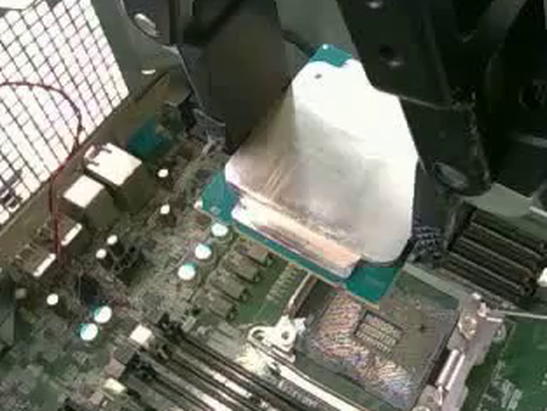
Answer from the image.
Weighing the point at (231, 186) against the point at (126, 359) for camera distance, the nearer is the point at (231, 186).
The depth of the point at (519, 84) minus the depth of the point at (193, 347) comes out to -0.22 metres.
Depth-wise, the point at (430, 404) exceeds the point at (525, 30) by 0.20 metres.
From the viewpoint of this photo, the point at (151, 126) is 0.38 metres away.
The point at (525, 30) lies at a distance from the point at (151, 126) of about 0.30 metres.
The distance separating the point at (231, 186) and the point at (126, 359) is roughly 0.19 metres.
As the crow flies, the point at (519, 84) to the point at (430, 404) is 0.22 metres.
